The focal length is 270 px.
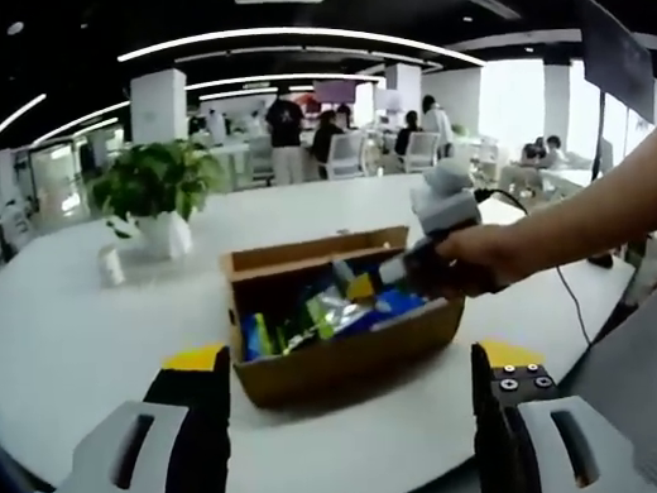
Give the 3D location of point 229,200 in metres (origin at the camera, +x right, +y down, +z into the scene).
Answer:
(-0.424, -0.189, 1.074)

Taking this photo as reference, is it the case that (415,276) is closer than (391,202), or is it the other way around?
(415,276)

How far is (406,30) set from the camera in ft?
12.223

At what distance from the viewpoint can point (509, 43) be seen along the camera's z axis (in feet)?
9.747

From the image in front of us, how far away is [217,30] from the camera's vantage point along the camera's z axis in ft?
9.755

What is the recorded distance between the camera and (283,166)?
2925mm

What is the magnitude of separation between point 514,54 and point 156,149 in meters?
6.003

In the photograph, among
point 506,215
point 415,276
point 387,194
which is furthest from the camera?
point 387,194

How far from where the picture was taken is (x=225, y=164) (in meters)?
3.022

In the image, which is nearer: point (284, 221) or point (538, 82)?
point (284, 221)

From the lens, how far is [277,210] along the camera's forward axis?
91.0cm

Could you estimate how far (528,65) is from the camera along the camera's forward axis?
10.156 ft

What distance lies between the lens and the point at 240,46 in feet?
12.891

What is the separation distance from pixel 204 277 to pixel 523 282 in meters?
0.680

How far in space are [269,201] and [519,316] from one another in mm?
899

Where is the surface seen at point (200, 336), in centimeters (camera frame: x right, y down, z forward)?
(-21.1, 14.9, 38.6)

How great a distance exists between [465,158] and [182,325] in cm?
454.5

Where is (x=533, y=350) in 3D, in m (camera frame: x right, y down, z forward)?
(0.301, 0.165, 0.291)

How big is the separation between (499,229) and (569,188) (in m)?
2.274

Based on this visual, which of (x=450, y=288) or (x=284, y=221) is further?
(x=284, y=221)

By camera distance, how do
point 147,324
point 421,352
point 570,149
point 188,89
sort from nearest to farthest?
point 421,352 → point 147,324 → point 570,149 → point 188,89

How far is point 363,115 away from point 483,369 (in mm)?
6412

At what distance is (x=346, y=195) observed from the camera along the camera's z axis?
1034 mm
